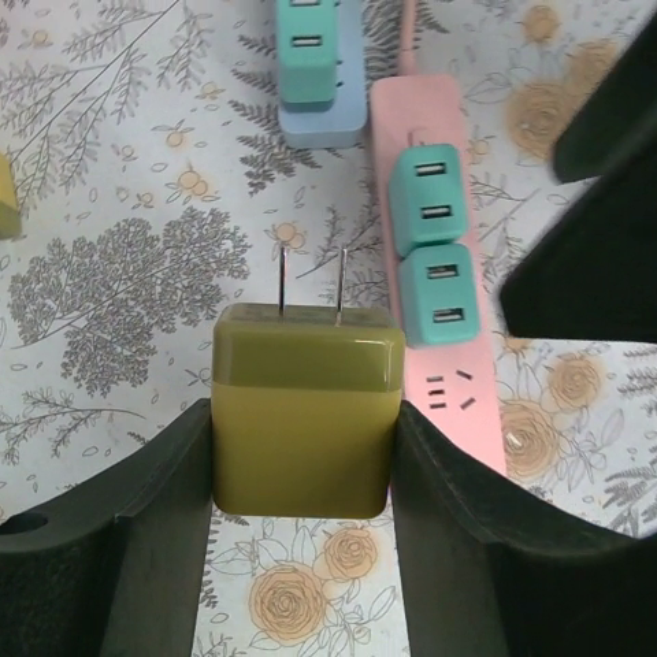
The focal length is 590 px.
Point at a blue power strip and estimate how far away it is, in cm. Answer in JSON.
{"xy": [318, 126], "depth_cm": 29.2}
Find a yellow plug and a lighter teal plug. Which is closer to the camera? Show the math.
Yellow plug: pixel (305, 359), depth ≈ 12.1 cm
Lighter teal plug: pixel (434, 273), depth ≈ 24.1 cm
Depths: 12.1 < 24.1
Closer: yellow plug
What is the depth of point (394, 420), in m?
0.126
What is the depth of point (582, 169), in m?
0.179
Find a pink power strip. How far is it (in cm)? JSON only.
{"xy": [415, 101], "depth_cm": 29.2}
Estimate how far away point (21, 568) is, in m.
0.046
